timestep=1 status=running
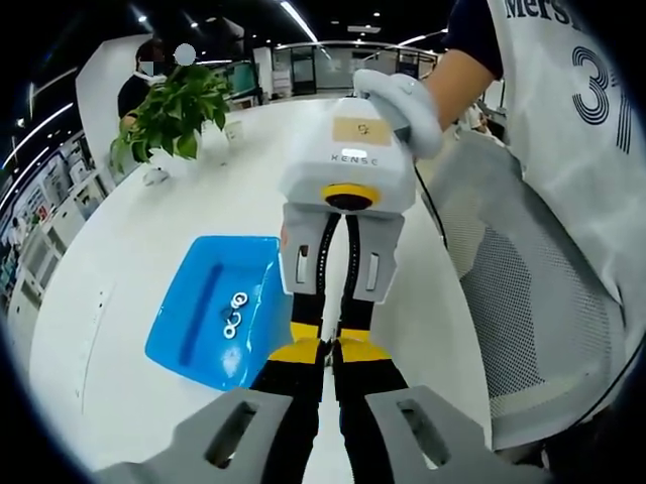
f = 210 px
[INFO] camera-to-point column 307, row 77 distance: 480.8 cm.
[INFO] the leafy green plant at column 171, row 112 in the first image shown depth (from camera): 31.6 cm.
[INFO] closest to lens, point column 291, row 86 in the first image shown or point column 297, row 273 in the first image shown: Point column 297, row 273 in the first image shown.
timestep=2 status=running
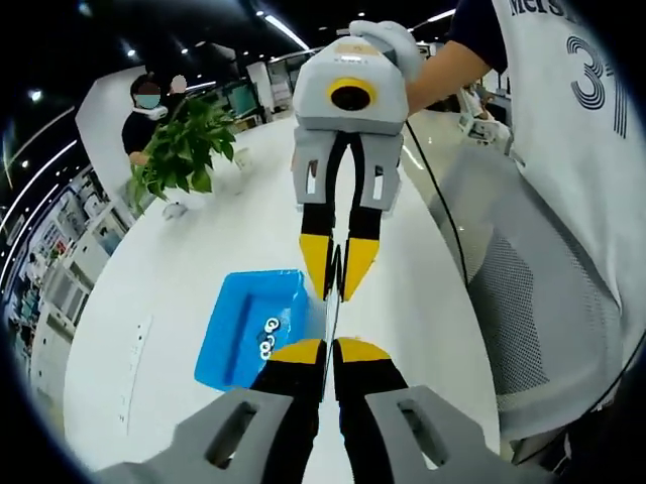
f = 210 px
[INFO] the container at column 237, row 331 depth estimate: 27.4 cm.
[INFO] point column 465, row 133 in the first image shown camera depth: 27.4 cm.
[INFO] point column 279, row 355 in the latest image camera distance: 8.5 cm.
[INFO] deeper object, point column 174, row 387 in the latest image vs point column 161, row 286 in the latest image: Point column 161, row 286 in the latest image.
